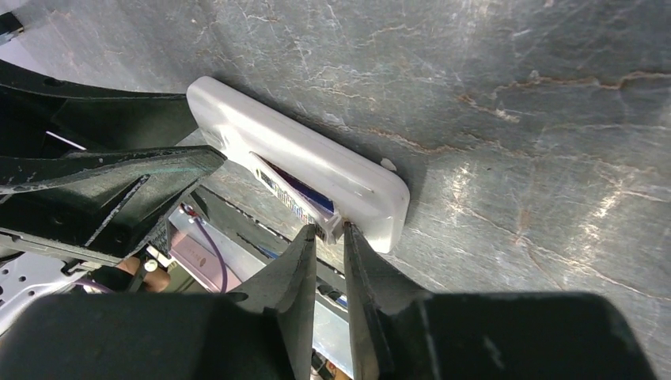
[request] Please tell me the depth of the remote @ 237,119 as seen from the camera.
a) 164 mm
b) 321 mm
[reply] a
[request] How far does point 274,214 lie from the point of view of this shot?
a) 191 mm
b) 85 mm
c) 127 mm
d) 286 mm
[reply] d
[request] So how much further back is the dark purple-blue battery @ 305,192 than point 525,75, then?
a) 71 mm
b) 48 mm
[reply] a
[request] Now find how far the dark purple-blue battery @ 305,192 is from the remote @ 237,119.
a) 50 mm
b) 104 mm
[reply] a
[request] Judging by depth only, is point 410,172 nearer to the viewer than point 88,115?
a) Yes
b) No
[reply] a
[request] Along the viewing direction, how far away is point 393,85?
a) 53 mm
b) 25 mm
c) 110 mm
[reply] c
